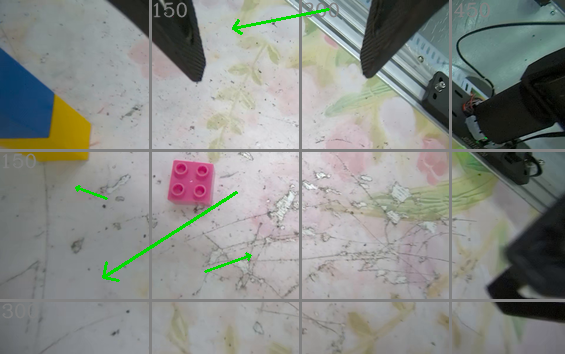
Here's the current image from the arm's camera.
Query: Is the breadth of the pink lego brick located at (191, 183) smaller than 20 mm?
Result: no
